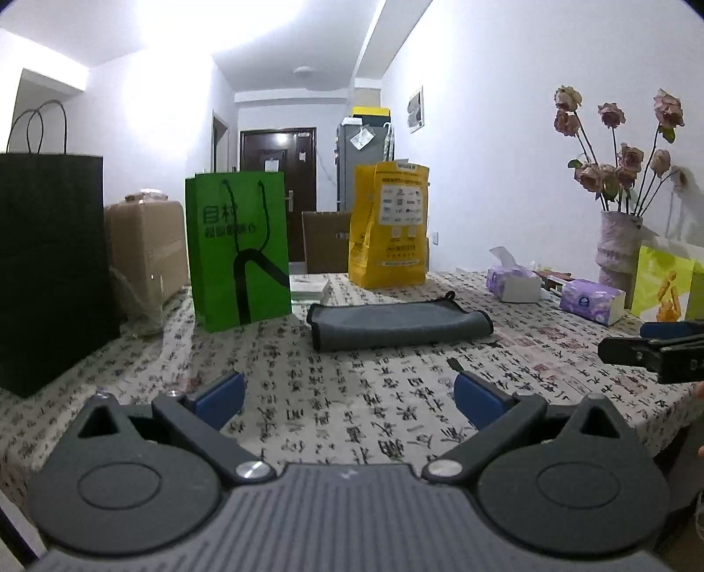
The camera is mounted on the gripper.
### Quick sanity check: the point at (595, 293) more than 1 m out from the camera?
no

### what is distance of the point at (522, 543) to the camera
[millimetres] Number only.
36

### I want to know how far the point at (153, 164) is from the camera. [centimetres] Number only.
251.1

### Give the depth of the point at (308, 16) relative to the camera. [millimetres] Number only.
2212

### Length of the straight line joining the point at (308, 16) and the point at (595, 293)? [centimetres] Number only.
318.5

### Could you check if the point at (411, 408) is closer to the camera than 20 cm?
no

